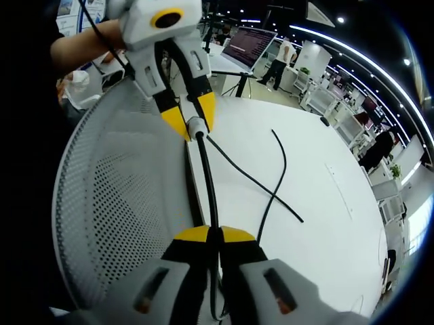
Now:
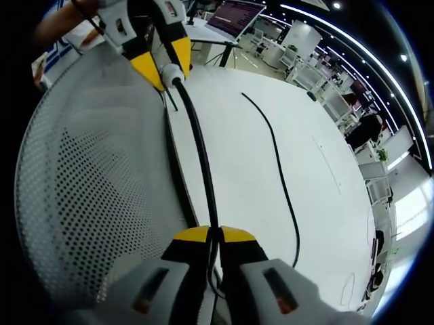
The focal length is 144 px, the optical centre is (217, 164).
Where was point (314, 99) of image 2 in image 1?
[328, 124]
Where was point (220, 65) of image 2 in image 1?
[237, 95]
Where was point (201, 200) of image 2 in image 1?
hidden
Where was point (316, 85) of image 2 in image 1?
[329, 108]
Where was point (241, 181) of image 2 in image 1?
[256, 211]
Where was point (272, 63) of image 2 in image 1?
[287, 88]
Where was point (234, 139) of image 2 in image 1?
[252, 172]
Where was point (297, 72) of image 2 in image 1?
[310, 96]
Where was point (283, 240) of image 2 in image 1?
[294, 265]
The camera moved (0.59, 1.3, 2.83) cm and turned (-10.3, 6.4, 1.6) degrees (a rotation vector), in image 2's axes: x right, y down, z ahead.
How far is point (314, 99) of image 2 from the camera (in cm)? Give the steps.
In image 1: (328, 124)
Lens distortion: too large to triangulate
Estimated depth ~ 84.7 cm
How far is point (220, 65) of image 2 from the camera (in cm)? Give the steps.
In image 1: (237, 95)
Lens distortion: too large to triangulate
Estimated depth ~ 69.6 cm
